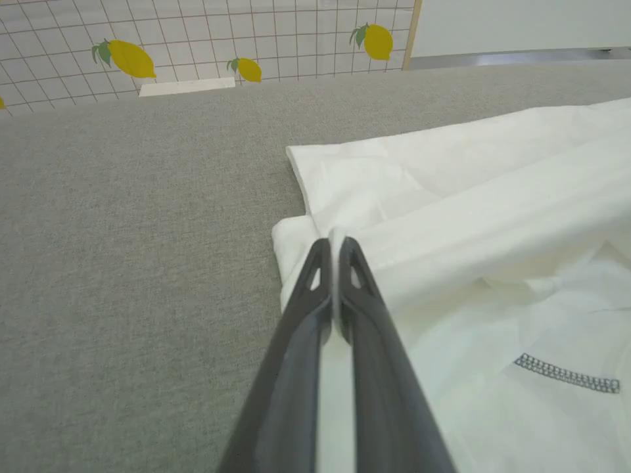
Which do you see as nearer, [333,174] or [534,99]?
[333,174]

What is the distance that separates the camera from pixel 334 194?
0.221m

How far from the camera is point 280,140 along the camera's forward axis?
275 mm

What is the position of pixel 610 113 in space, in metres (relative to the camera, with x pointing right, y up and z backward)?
(0.269, 0.112, -0.277)

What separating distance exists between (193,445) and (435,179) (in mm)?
216

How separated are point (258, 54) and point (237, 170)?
0.671 meters

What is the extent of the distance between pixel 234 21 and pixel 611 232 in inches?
31.52

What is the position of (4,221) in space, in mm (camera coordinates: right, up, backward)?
(-218, 11, -223)

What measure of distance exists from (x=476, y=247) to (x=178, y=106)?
0.987ft

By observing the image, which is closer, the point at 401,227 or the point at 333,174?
the point at 401,227

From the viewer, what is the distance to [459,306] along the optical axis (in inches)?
6.92

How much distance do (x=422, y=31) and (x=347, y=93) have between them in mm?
887

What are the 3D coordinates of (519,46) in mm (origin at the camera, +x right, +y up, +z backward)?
(733, 685, -1105)

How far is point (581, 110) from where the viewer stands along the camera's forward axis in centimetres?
28.3

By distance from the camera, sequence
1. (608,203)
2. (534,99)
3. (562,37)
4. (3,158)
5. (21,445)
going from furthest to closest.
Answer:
(562,37), (534,99), (3,158), (608,203), (21,445)

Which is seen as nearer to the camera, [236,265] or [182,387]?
[182,387]

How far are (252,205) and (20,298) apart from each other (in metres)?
0.143

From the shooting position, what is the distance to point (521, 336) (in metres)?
0.171

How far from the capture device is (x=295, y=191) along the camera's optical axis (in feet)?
0.767

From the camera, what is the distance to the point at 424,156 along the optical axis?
0.252 meters

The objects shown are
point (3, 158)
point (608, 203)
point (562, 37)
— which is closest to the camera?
point (608, 203)

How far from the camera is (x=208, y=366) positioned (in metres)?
0.161

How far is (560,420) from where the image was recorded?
0.146 meters
